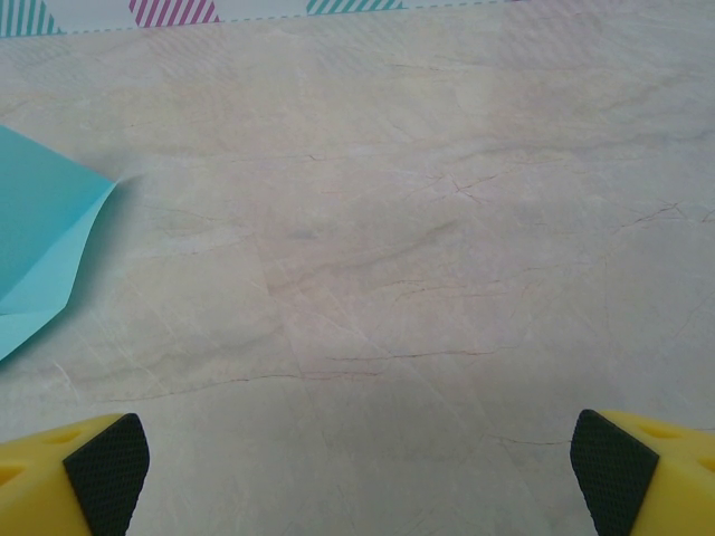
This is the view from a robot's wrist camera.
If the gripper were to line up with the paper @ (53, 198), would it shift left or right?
left

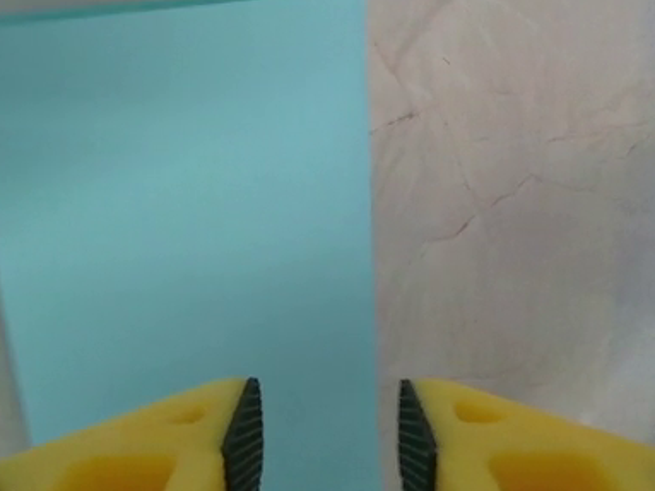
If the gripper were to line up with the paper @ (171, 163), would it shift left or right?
left

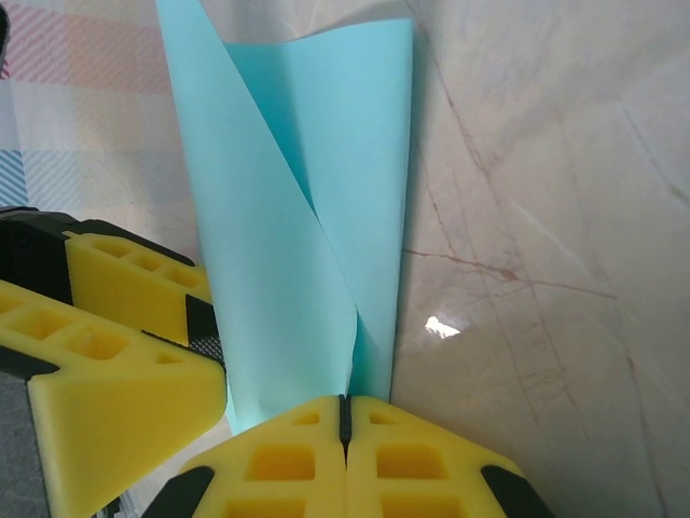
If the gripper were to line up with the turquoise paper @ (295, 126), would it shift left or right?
left

